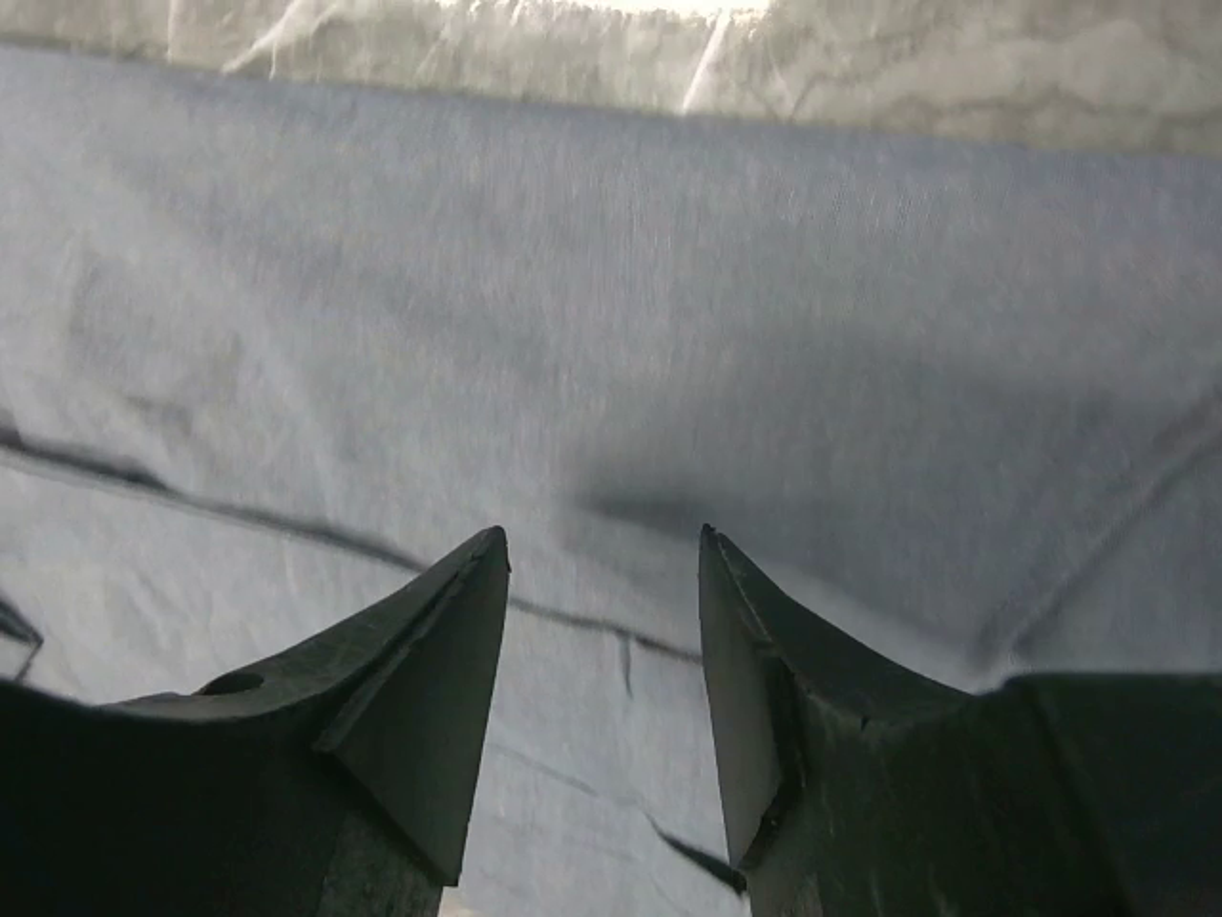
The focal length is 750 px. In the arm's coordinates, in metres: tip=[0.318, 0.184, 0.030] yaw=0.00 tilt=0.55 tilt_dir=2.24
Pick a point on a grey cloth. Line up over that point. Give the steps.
Grey cloth: at (413, 323)
Going straight down, the gripper lands at: (632, 504)
Error right in the image ≈ -0.050 m
Error up in the image ≈ 0.036 m
Image right, in the arm's axes = (cos(yaw), sin(yaw)) = (cos(0.00), sin(0.00)) = (1.000, 0.000)
Image up, in the arm's axes = (-sin(yaw), cos(yaw)) = (0.000, 1.000)
Move = error right × image right + error up × image up = -0.050 × (1.000, 0.000) + 0.036 × (0.000, 1.000) = (-0.050, 0.036) m
New position = tip + move = (0.318, 0.184) + (-0.050, 0.036) = (0.268, 0.220) m
Length of the move = √((-0.050)² + 0.036²) = 0.062 m
Lined up already (within 0.02 m)? 0.062 ≥ 0.02, so no
